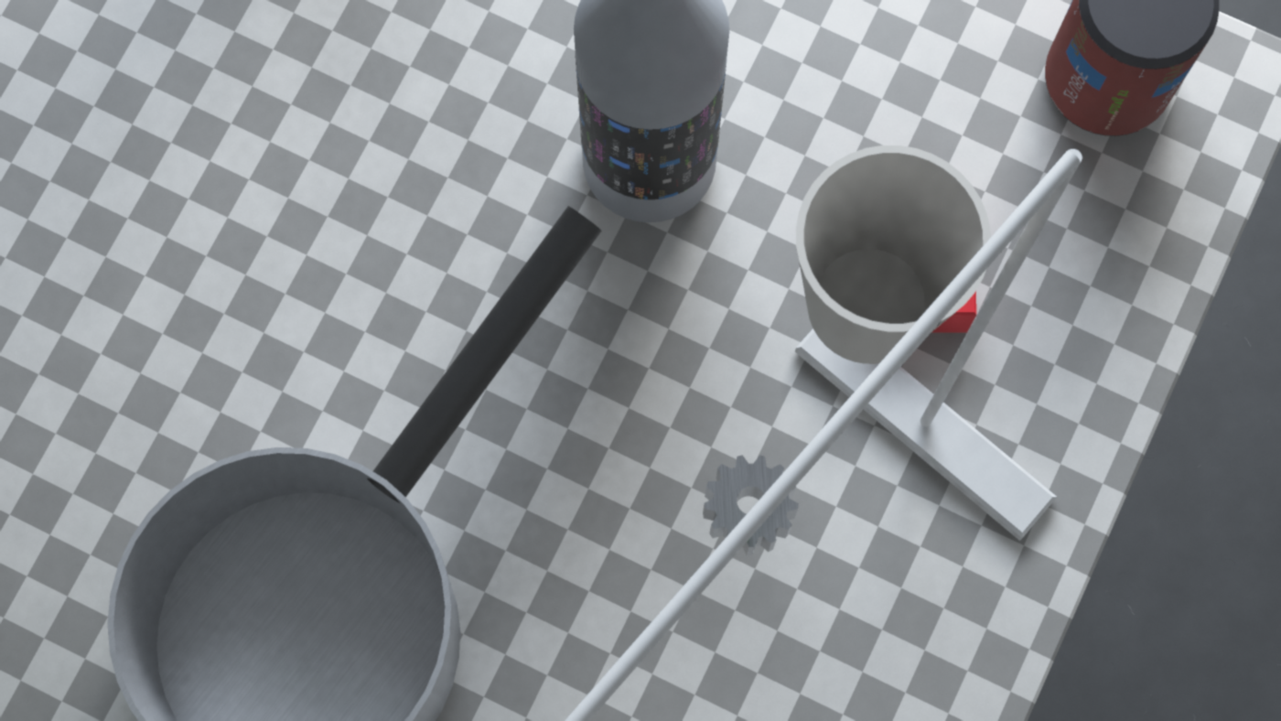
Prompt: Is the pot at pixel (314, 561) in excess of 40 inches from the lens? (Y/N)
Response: Y

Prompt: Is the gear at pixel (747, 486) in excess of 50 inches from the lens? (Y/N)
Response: N

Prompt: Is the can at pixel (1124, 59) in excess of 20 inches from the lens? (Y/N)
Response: Y

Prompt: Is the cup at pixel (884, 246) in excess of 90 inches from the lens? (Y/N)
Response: N

